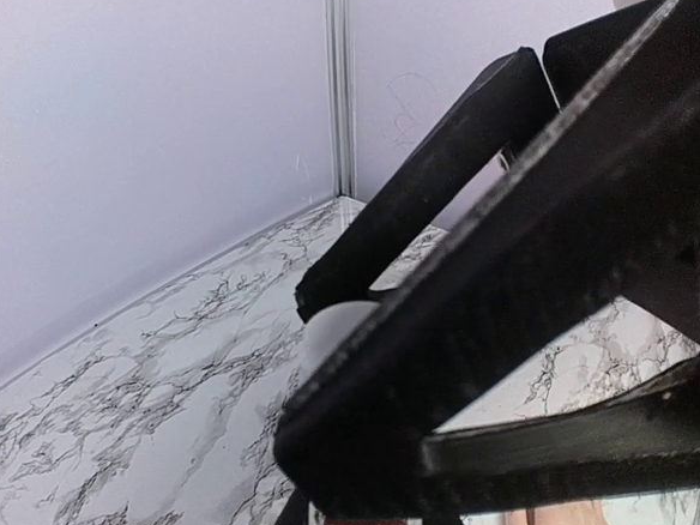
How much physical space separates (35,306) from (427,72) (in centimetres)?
69.5

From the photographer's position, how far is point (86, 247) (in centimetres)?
48.3

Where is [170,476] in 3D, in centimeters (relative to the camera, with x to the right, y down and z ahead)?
(-16.8, 19.5, 31.4)

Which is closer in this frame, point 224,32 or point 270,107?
point 224,32

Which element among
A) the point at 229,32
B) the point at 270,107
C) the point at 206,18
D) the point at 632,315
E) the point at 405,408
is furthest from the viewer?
the point at 270,107

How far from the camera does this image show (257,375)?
0.420 metres

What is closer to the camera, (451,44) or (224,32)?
(224,32)

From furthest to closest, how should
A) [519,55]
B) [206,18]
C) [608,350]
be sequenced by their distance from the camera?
[206,18] > [608,350] > [519,55]

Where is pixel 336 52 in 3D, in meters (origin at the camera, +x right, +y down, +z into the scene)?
(-0.028, -0.395, 0.692)

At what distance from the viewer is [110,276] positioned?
525mm

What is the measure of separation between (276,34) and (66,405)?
24.61 inches

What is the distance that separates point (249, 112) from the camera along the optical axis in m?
0.621

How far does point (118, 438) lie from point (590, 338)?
551mm

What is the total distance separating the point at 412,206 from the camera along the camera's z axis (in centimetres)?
8.4

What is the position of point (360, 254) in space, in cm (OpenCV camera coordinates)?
(0.2, -0.2, 8.6)

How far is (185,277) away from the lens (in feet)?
1.922

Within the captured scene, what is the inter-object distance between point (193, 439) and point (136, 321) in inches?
8.90

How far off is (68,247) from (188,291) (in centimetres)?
18.7

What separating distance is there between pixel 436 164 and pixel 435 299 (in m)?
0.052

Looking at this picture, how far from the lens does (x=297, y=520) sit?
0.214 ft

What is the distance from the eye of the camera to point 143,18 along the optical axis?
431 millimetres

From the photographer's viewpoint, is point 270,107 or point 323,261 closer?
point 323,261

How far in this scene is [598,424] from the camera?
0.144 ft
